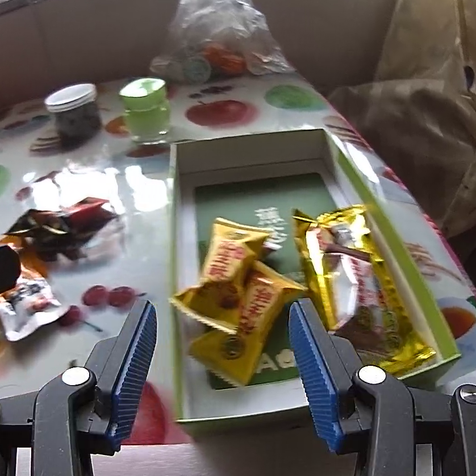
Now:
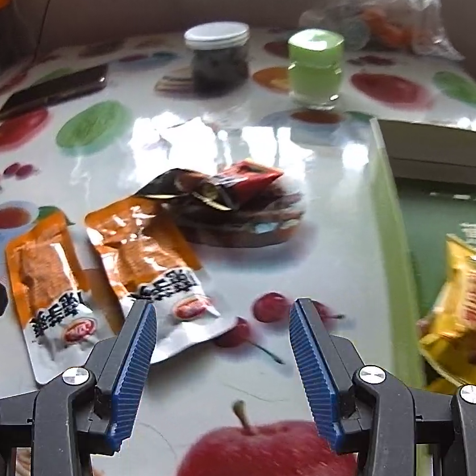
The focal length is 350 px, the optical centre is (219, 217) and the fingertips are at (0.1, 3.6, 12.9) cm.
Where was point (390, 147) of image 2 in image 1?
[183, 164]
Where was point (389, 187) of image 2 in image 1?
[171, 194]
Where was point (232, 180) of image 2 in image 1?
[69, 212]
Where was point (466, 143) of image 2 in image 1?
[264, 144]
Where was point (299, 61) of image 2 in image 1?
[130, 108]
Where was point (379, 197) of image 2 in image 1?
[173, 205]
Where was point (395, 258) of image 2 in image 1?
[173, 246]
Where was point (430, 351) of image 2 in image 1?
[182, 301]
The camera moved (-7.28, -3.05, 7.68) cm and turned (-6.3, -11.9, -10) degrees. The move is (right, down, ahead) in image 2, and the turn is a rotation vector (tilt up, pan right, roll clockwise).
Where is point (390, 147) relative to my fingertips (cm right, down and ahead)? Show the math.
Match in image 1: (183, 164)
Lens distortion: too large to triangulate
Depth: about 24.0 cm
Right of the camera: about 13.0 cm
Down from the camera: about -5.3 cm
Offset = (right, down, depth) - fingertips = (13.0, -5.3, 24.0) - (0.1, 3.6, 12.9) = (12.9, -8.9, 11.1) cm
If I closed now, would that point be between the fingertips? no
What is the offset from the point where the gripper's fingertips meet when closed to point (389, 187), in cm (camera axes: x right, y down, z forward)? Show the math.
Match in image 1: (171, 194)
Lens distortion: too large to triangulate
Depth: about 18.2 cm
Right of the camera: about 9.7 cm
Down from the camera: about -1.7 cm
Offset = (right, down, depth) - fingertips = (9.7, -1.7, 18.2) - (0.1, 3.6, 12.9) = (9.6, -5.3, 5.3) cm
If I closed now, would that point be between the fingertips? no
